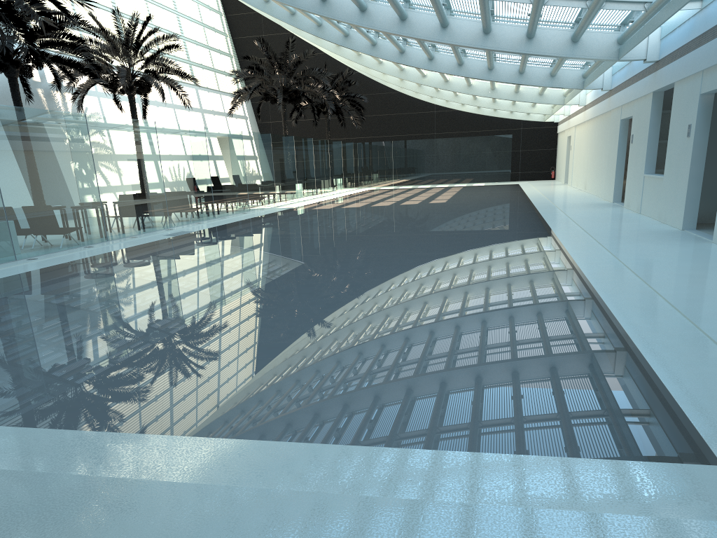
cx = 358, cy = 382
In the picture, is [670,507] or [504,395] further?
[504,395]

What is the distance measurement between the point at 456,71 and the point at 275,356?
17.8 meters

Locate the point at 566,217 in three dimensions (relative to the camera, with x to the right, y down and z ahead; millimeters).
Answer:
(4974, -3941, 14576)

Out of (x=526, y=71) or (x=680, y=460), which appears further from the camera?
(x=526, y=71)

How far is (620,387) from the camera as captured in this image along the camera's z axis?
12.9ft

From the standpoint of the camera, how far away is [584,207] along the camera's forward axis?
17.0 meters

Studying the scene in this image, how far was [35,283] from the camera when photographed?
894 cm

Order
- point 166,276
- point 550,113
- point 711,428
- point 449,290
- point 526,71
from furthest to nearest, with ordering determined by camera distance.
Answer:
1. point 550,113
2. point 526,71
3. point 166,276
4. point 449,290
5. point 711,428

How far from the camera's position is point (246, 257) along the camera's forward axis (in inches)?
417

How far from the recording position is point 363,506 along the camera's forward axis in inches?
103

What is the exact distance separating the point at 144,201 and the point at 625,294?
12.4m

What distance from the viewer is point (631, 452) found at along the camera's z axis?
10.1 feet

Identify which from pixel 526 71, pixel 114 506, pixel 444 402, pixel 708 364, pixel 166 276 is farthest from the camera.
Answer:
pixel 526 71

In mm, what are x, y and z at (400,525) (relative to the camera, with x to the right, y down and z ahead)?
(169, 578, 2479)

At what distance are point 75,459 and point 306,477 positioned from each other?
4.21 feet

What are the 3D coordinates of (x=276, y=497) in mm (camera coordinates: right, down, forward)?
(-364, 514, 2727)

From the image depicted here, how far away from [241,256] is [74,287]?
3129mm

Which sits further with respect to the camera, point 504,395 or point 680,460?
point 504,395

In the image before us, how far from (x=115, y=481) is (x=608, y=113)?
20.8 m

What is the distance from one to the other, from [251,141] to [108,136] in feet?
28.0

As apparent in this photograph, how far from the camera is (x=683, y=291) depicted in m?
6.32

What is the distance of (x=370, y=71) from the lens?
31.1 meters

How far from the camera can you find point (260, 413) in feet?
12.4
